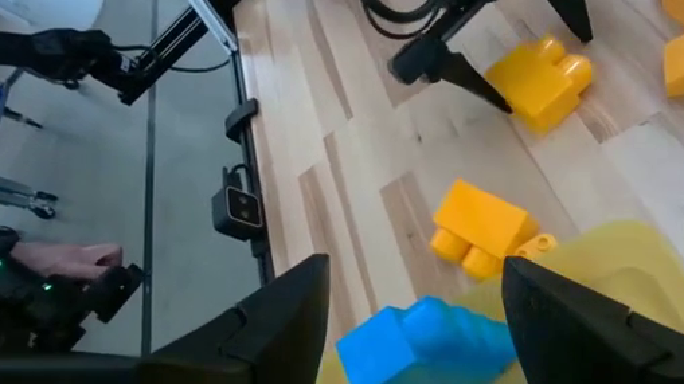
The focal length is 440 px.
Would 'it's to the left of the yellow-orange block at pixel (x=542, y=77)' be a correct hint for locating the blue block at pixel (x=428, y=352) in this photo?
yes
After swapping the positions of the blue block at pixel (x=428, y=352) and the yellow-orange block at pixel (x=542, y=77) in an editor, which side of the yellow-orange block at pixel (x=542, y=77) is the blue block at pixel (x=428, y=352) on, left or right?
right
